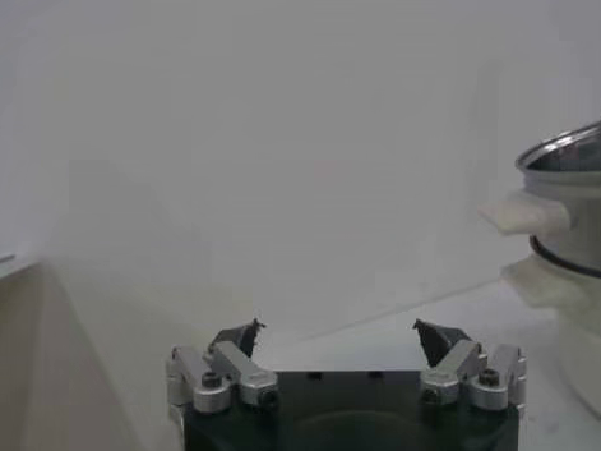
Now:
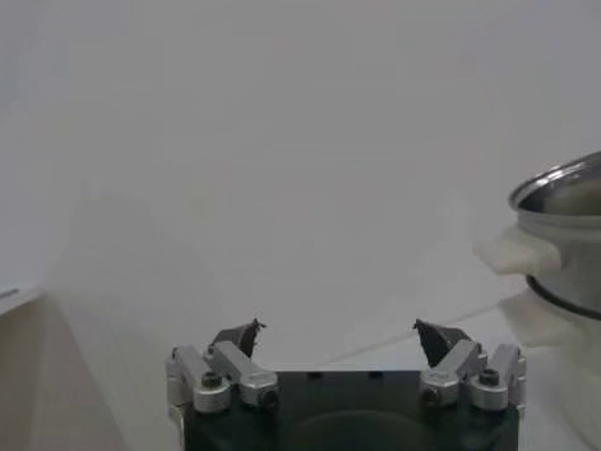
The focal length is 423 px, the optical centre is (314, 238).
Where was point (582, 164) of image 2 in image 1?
[593, 130]
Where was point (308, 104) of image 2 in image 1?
[310, 69]
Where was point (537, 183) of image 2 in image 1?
[546, 148]
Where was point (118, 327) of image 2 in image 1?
[115, 295]
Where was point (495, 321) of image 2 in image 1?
[499, 295]
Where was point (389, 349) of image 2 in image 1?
[388, 320]
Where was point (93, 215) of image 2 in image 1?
[90, 180]
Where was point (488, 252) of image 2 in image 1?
[493, 213]
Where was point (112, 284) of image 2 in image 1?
[110, 251]
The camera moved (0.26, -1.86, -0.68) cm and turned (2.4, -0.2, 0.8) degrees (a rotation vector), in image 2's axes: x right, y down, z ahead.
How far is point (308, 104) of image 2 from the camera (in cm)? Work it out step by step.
Match in image 1: (310, 69)
Lens distortion: small
Without the rotation = (310, 69) rotated by (-2.4, 0.2, -0.8) degrees = (309, 89)
Parallax in y = 89 − 104 = -15 px
Pixels from centre = 89 − 238 = -149 px
Depth = (focal length × move down − pixels from centre × move ahead) / parallax = (423 × (-1.86) − (-149) × (-0.68)) / (-15) = (-786.78 − 101.32) / (-15) = -888.1 / (-15) = 59.2 cm
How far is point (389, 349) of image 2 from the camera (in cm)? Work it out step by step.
Match in image 1: (388, 320)
Lens distortion: small
Without the rotation = (388, 320) rotated by (-2.4, 0.2, -0.8) degrees = (391, 338)
Parallax in y = 338 − 349 = -11 px
Pixels from centre = 338 − 238 = 100 px
Depth = (focal length × move down − pixels from centre × move ahead) / parallax = (423 × (-1.86) − 100 × (-0.68)) / (-11) = (-786.78 − (-68)) / (-11) = -718.78 / (-11) = 65.3 cm
